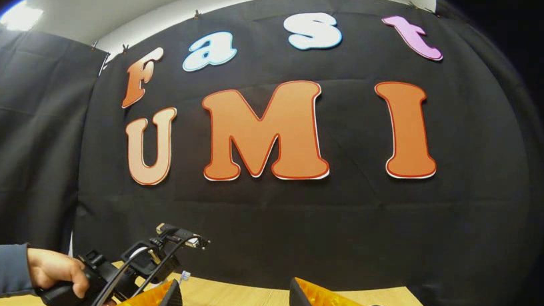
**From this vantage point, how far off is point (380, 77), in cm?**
I'd say 53.8 centimeters.

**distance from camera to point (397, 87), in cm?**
Close to 51.7 centimeters.

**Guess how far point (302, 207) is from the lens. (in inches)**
Estimated at 21.7 inches.

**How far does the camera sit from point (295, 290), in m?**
It's roughly 0.113 meters from the lens.

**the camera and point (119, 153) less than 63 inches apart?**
Yes.

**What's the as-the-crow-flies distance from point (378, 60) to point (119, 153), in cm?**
Around 109.4 centimeters, point to point.

